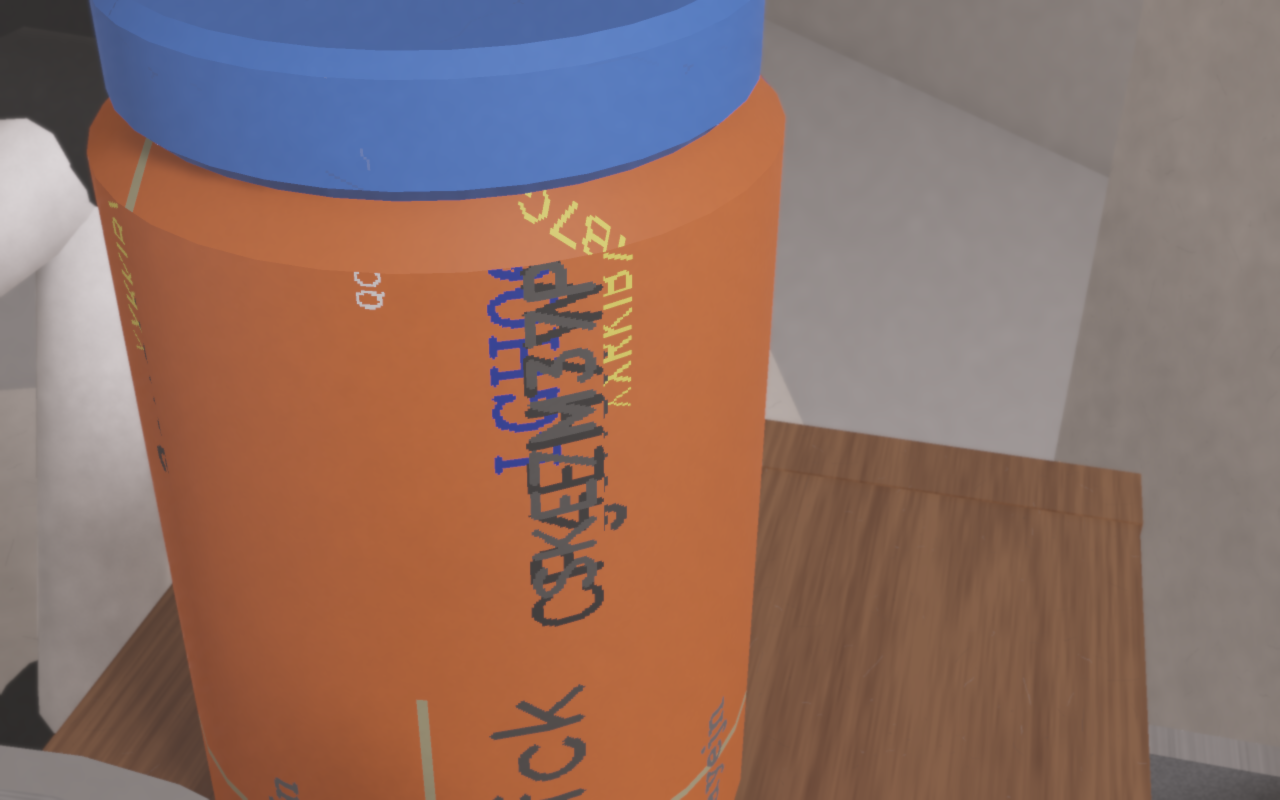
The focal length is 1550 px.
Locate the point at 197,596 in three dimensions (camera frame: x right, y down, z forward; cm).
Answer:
(-5.3, 2.4, 18.5)

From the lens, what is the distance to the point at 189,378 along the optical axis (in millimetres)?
162

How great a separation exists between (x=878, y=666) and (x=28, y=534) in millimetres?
1037

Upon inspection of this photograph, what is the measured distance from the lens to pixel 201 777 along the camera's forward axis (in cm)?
23.5

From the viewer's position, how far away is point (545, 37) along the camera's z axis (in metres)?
0.142

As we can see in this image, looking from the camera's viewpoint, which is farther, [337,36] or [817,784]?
[817,784]

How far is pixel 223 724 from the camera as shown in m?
0.196

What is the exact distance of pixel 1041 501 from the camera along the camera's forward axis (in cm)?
29.6

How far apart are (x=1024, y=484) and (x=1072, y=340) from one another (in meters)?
2.765

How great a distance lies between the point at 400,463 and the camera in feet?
0.517

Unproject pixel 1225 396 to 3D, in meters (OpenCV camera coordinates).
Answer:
(0.468, -0.003, 1.234)

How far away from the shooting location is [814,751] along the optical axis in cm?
24.1

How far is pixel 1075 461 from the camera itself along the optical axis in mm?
1528

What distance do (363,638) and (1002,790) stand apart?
112 mm

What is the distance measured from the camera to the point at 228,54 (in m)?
0.141

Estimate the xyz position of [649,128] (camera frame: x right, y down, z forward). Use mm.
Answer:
(1, -26, 150)

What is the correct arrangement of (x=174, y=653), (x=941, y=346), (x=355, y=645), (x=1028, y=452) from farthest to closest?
1. (x=941, y=346)
2. (x=1028, y=452)
3. (x=174, y=653)
4. (x=355, y=645)

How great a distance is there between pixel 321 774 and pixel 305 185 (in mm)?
78

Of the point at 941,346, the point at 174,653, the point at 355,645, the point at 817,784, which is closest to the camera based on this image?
the point at 355,645

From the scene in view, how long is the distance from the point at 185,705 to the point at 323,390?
4.50 inches

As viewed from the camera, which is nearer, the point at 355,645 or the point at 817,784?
the point at 355,645

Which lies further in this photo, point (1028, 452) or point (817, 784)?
point (1028, 452)

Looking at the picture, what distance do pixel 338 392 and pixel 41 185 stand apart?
523mm
